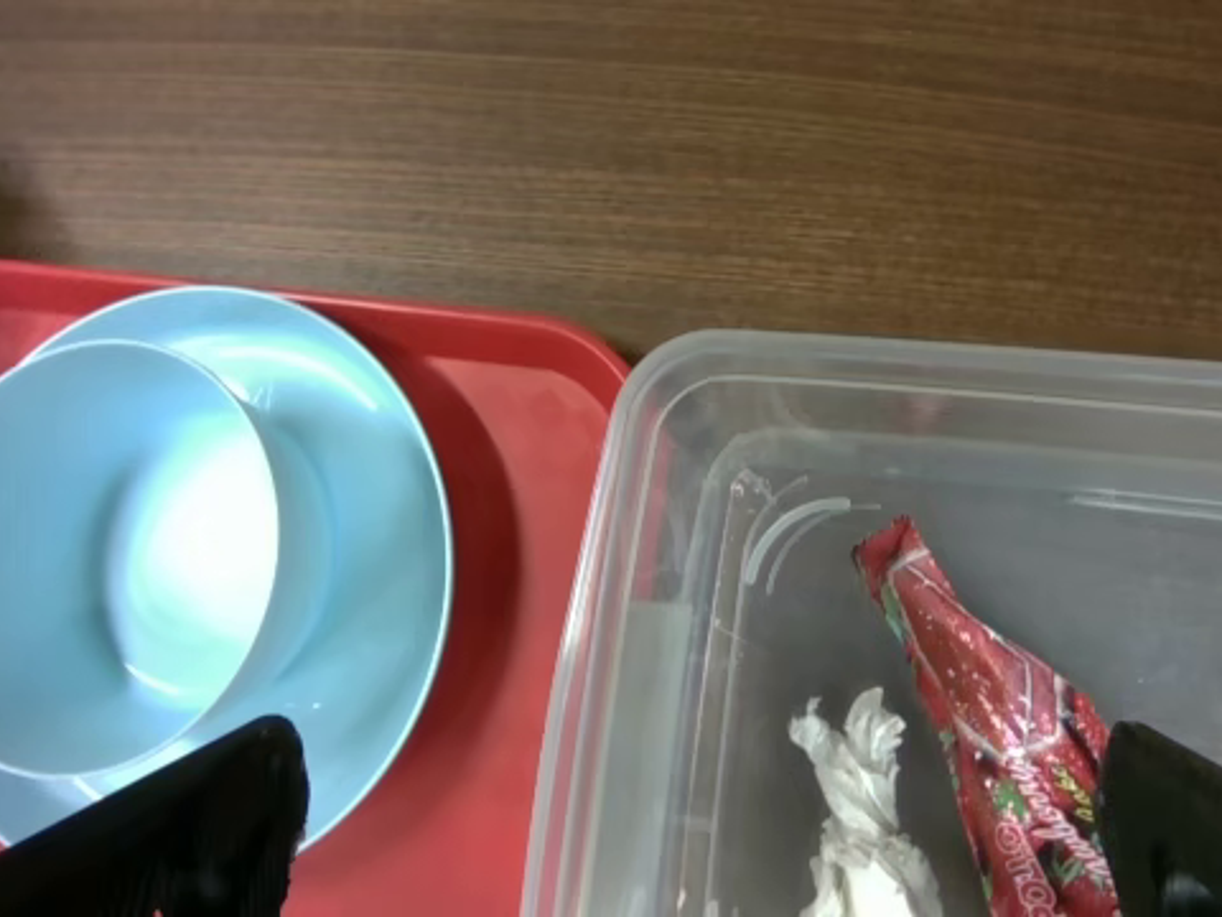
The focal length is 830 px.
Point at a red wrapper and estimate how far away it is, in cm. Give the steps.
Pixel: (1017, 722)
Opposite edges: (942, 743), (1078, 690)
Size in the image = sqrt((1078 - 942)**2 + (743 - 690)**2) = 146 px
Physical size ~ 3.8 cm
Distance from the camera = focal length * physical size / size in the image = 830 * 3.8 / 146 = 21.6 cm
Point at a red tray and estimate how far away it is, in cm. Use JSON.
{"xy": [512, 380], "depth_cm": 26.6}
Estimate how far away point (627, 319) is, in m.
0.268
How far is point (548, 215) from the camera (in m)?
0.278
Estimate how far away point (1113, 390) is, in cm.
14.5
